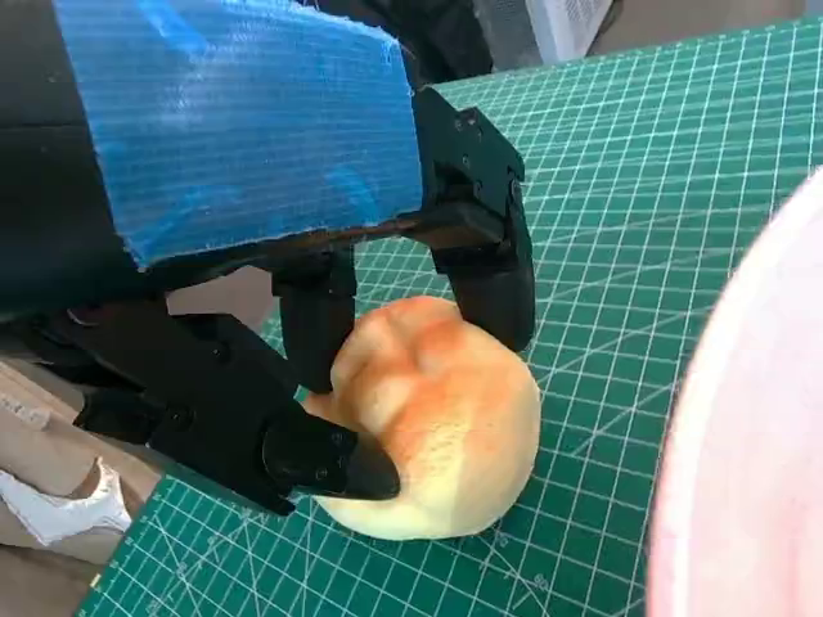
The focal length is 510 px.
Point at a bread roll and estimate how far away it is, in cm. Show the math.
Pixel: (425, 382)
Endpoints: (357, 531), (487, 333)
Span in the image = sqrt((487 - 357)^2 + (531 - 333)^2) = 237 px
Real span ≈ 6.2 cm
Depth = focal length * real span / span in the image = 510 * 6.2 / 237 = 13.3 cm
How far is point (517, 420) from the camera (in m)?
0.127
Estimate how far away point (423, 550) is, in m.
0.159
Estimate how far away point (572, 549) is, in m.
0.141
